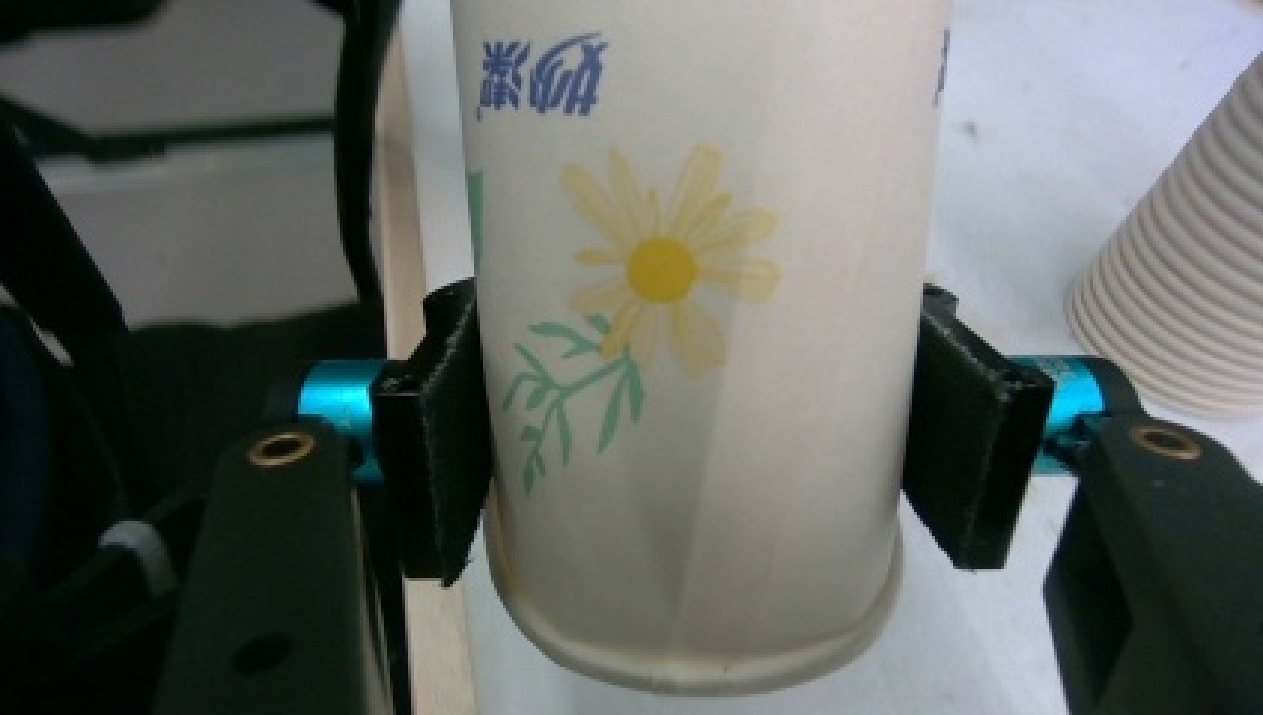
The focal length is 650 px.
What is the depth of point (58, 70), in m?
1.523
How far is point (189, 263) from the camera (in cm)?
114.6
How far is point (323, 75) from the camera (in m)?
1.553
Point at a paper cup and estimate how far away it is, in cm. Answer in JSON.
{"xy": [698, 135], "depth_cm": 6.8}
